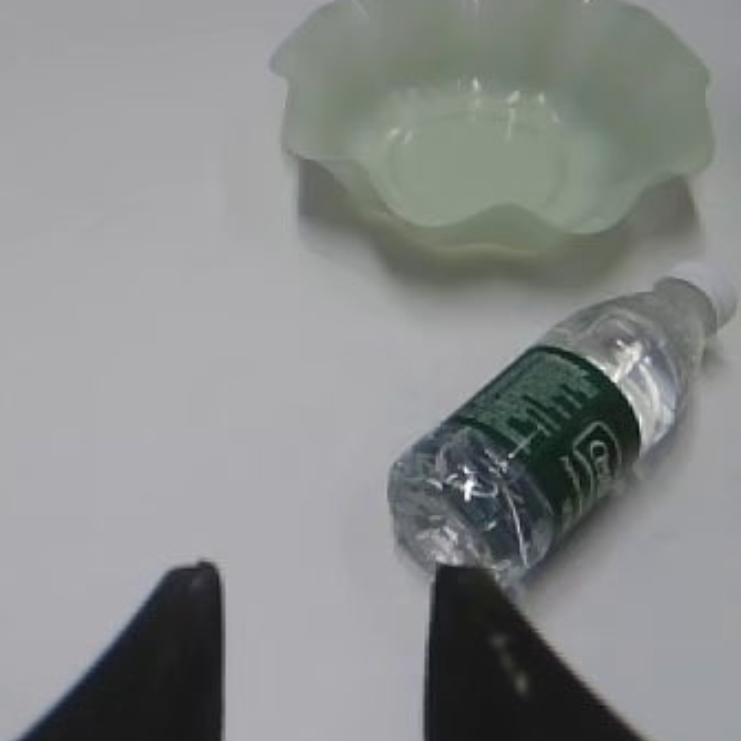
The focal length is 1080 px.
Q: width check, the bottle at (554, 432) vs 1 inch: is it wider
a. No
b. Yes
A: b.
